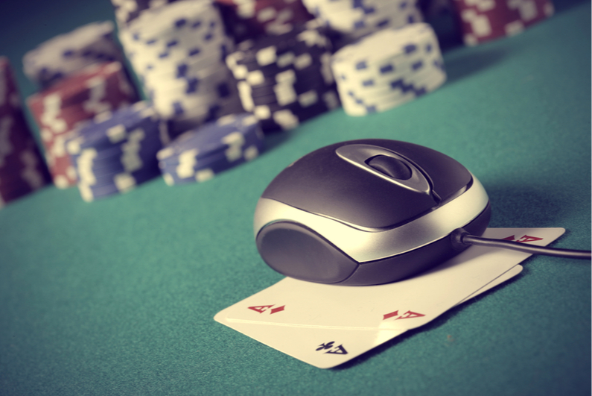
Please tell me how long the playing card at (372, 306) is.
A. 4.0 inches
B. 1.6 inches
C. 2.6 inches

A

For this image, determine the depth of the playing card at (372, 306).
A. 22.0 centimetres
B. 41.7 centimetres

A

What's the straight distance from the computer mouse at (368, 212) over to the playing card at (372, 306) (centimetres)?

2.7 centimetres.

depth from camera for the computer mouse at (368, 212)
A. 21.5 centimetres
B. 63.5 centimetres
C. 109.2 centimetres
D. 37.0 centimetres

A

